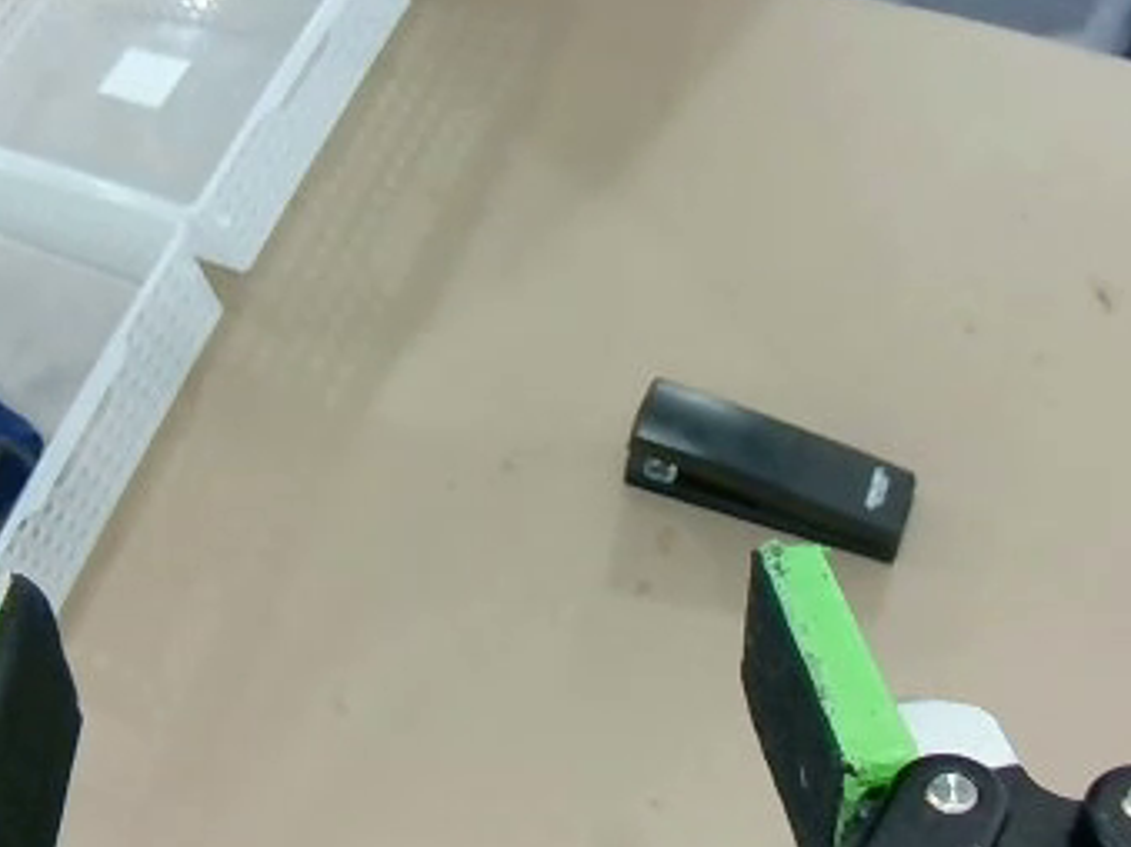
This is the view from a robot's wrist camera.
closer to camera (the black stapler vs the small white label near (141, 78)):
black stapler
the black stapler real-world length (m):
0.110
